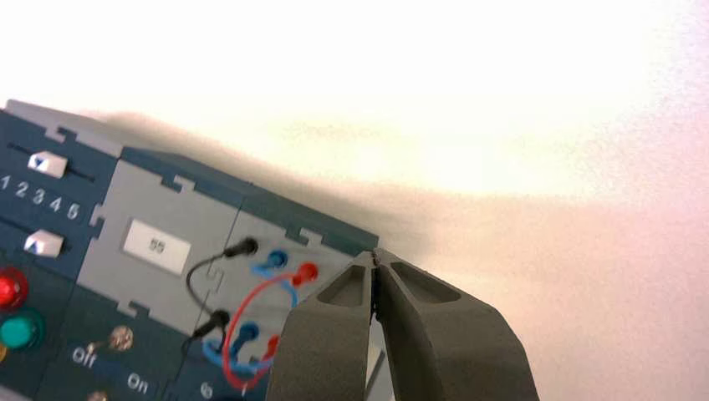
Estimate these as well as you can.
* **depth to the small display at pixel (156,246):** 26.2 cm.
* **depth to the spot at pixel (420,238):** 32.5 cm.
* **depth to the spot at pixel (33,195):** 27.1 cm.
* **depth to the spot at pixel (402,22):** 32.2 cm.
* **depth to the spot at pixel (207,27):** 34.1 cm.
